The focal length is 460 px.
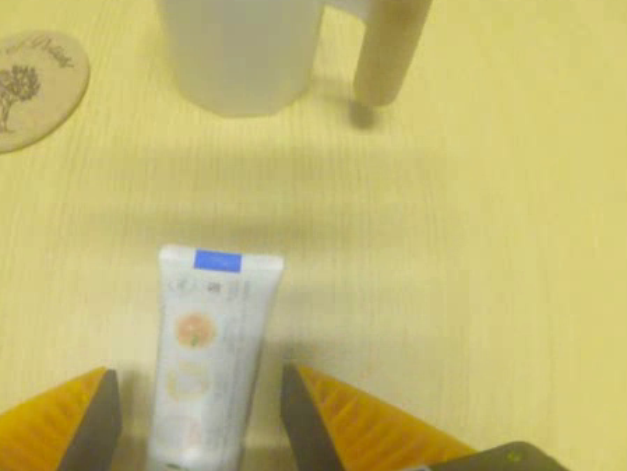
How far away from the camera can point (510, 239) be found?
0.20m

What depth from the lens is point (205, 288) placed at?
0.16m

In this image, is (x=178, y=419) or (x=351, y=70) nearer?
(x=178, y=419)

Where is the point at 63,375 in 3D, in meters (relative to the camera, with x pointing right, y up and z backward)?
(-0.093, -0.066, -0.148)

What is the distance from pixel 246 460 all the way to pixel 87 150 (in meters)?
0.17

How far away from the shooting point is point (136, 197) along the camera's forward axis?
176 mm

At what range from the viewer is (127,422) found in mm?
147

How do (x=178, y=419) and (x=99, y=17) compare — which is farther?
(x=99, y=17)

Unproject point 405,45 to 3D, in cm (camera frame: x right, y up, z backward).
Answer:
(3.6, 7.4, -14.5)

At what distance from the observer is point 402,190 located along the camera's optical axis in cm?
19.6

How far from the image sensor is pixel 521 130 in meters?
0.22

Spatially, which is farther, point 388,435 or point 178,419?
point 178,419

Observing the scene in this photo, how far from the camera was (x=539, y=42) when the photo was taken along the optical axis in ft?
0.82

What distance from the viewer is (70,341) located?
153 millimetres

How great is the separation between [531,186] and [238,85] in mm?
153

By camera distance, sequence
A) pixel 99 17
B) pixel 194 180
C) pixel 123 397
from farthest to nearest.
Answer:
pixel 99 17, pixel 194 180, pixel 123 397

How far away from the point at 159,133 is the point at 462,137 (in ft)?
0.48

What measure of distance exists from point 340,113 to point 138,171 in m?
0.10

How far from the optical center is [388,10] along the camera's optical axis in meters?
0.13

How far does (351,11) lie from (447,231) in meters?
0.11

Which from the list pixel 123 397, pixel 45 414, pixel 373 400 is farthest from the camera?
pixel 123 397

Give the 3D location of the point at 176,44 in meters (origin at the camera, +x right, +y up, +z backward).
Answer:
(-0.053, 0.088, -0.159)

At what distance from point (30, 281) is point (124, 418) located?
0.07m
